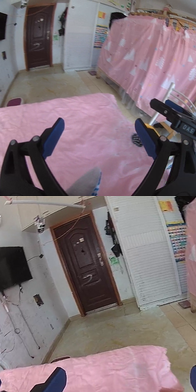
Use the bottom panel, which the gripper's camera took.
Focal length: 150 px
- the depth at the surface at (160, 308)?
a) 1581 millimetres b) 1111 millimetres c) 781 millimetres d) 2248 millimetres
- d
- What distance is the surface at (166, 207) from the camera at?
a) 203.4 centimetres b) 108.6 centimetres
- a
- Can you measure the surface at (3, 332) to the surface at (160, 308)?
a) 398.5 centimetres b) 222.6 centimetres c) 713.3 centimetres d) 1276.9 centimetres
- b
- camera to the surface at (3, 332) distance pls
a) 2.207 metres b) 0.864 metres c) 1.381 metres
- c
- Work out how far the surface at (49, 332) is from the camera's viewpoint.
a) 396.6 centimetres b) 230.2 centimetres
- b
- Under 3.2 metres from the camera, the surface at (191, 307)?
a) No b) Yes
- b
